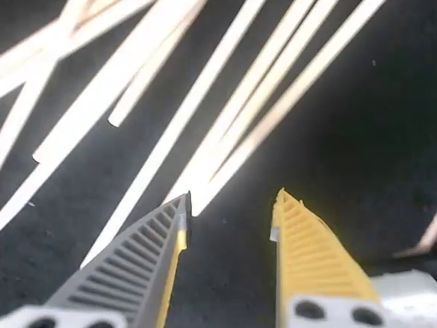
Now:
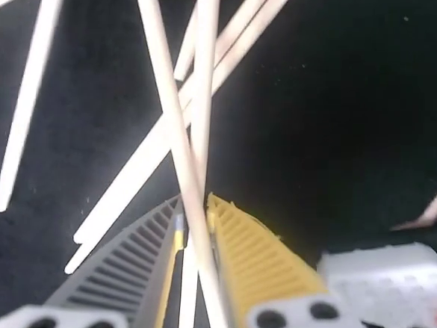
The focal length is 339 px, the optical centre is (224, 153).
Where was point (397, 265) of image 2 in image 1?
[395, 294]
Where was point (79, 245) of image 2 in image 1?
hidden
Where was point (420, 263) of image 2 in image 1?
[418, 291]
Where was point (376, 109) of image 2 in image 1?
[359, 142]
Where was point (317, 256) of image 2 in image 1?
hidden
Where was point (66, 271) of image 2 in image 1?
hidden
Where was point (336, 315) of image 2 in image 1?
on the gripper
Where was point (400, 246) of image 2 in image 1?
[399, 274]
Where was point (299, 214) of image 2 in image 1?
hidden
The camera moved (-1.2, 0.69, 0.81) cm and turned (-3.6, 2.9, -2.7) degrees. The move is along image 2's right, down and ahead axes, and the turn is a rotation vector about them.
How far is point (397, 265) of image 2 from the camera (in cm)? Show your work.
Same point in image 1: (395, 294)
Lens distortion: small
With the camera's turn undone = (395, 294) rotated by (3.6, -2.9, 2.7) degrees = (364, 274)
Parallax in x = 364 − 397 = -33 px
Pixels from centre = 364 − 224 = 140 px
Depth = (focal length × move right − pixels from centre × move ahead) / parallax = (339 × (-1.2) − 140 × 0.81) / (-33) = (-406.8 − 113.4) / (-33) = -520.2 / (-33) = 15.8 cm
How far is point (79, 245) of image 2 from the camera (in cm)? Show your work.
Same point in image 1: hidden, so can't triangulate
Depth ≈ 17.6 cm
